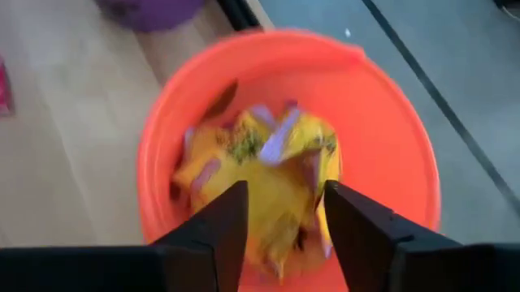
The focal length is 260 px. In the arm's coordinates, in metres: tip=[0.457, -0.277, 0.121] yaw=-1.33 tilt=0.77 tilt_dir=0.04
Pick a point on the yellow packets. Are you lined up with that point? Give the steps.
Yellow packets: at (268, 174)
Spot straight below the gripper: (277, 201)
Offset right in the picture ≈ -0.005 m
Offset up in the picture ≈ 0.014 m
Picture right, in the arm's axes = (cos(yaw), sin(yaw)) = (cos(-1.33), sin(-1.33)) = (0.238, -0.971)
Picture up, in the arm's axes = (-sin(yaw), cos(yaw)) = (0.971, 0.238)
Move = offset right × picture right + offset up × picture up = -0.005 × (0.238, -0.971) + 0.014 × (0.971, 0.238) = (0.012, 0.008) m
Goal = tip + move = (0.457, -0.277) + (0.012, 0.008) = (0.469, -0.269) m
Distance to move = √(0.012² + 0.008²) = 0.014 m
Lined up (within 0.02 m)? 0.014 < 0.02, so yes
